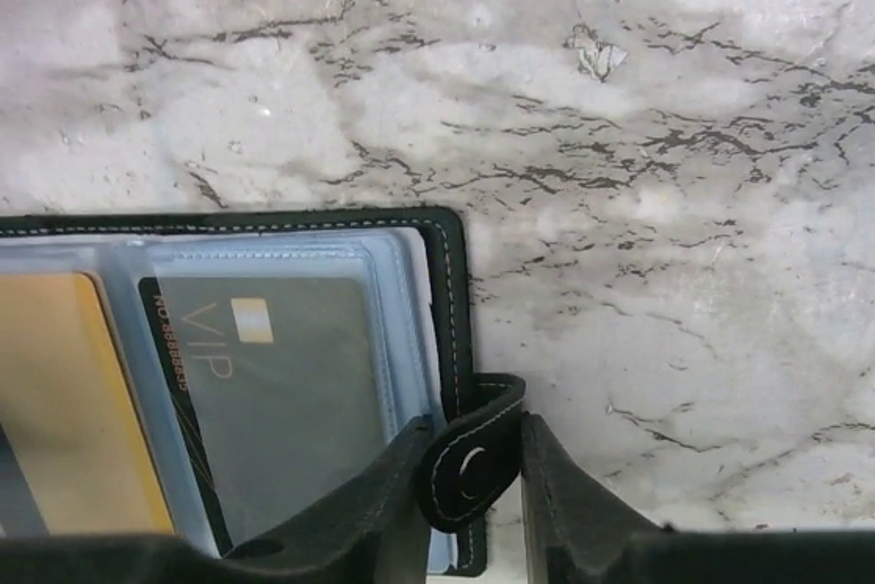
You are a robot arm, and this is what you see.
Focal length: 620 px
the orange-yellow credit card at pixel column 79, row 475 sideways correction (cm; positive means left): 11
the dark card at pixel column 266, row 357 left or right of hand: left
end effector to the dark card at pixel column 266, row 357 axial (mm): 10
